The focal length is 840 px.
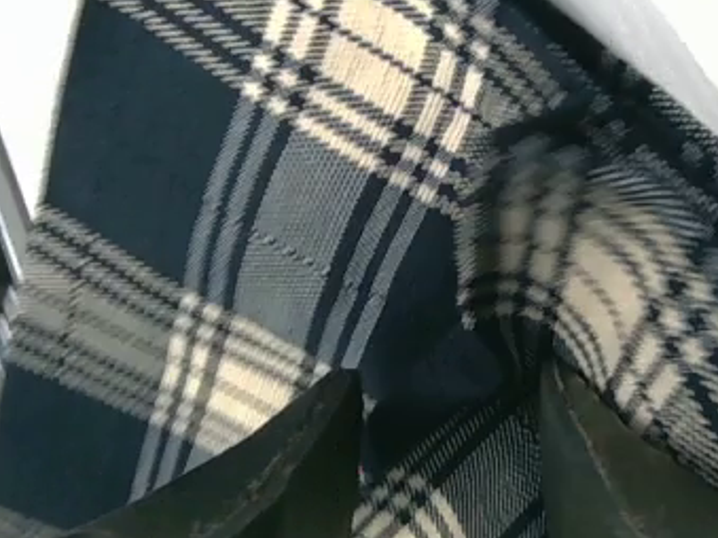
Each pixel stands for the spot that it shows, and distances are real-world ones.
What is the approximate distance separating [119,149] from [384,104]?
0.062m

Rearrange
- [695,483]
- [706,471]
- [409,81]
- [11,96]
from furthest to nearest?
[11,96] > [409,81] > [706,471] > [695,483]

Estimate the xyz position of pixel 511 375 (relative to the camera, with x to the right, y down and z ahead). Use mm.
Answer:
(27, 18, 146)

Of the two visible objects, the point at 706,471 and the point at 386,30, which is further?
the point at 386,30

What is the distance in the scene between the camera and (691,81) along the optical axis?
119mm

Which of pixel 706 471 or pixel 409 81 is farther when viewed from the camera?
pixel 409 81

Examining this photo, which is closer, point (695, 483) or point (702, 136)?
point (695, 483)

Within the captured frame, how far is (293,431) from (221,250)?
7.5cm

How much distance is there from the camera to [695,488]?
0.285ft

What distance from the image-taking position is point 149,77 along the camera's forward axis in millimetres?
180

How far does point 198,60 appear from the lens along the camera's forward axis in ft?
0.573

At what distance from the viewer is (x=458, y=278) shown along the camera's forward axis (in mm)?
152

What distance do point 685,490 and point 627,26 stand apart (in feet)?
0.241

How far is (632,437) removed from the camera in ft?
0.343

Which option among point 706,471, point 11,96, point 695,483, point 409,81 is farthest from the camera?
point 11,96

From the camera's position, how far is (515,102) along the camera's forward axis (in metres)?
0.141

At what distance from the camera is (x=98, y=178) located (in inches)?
7.45

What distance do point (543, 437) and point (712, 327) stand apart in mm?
32

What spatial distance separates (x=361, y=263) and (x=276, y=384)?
0.036 m

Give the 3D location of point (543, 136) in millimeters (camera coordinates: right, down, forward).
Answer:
(31, -22, 139)

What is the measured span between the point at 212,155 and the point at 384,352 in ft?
0.176

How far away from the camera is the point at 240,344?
0.606 feet

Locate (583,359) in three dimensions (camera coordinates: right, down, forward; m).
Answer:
(0.036, 0.014, 0.133)
